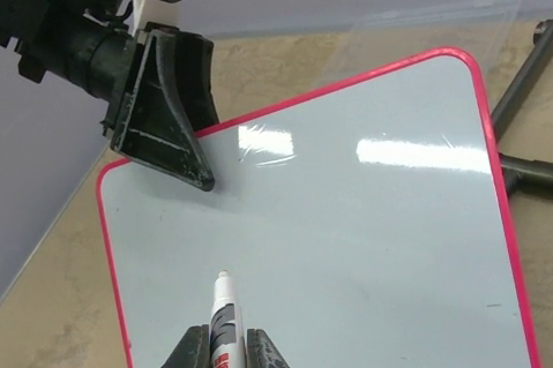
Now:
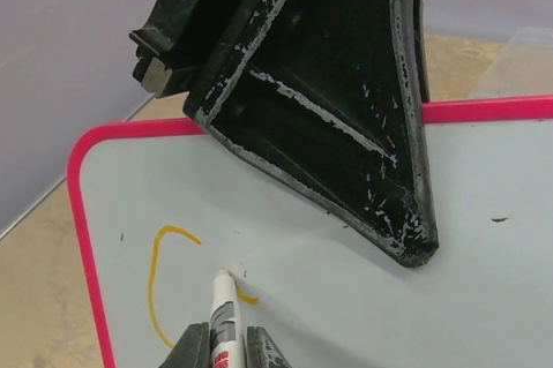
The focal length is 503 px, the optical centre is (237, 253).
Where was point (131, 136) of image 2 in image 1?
moved
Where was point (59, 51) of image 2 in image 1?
[43, 112]
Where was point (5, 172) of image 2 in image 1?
[25, 208]
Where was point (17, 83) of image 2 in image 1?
[19, 143]
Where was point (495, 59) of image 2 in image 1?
[344, 45]
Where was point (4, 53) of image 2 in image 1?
[4, 124]
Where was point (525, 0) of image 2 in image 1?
out of view
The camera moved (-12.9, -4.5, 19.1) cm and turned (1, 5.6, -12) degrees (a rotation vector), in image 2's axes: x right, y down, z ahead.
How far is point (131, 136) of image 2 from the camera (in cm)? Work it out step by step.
In image 1: it moved, so can't triangulate
Depth by eye ≈ 19.4 cm
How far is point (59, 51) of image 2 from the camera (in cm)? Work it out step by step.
In image 1: (43, 112)
Lens distortion: small
Corrected for the turn = (43, 112) rotated by (-1, -5.6, 12) degrees = (20, 72)
Parallax in x = 20 − 59 = -39 px
Pixels from centre = 20 − 237 = -217 px
Depth = (focal length × move right − pixels from centre × move ahead) ÷ parallax = (503 × (-12.9) − (-217) × 19.1) ÷ (-39) = (-6488.7 − (-4144.7)) ÷ (-39) = -2344 ÷ (-39) = 60.1 cm
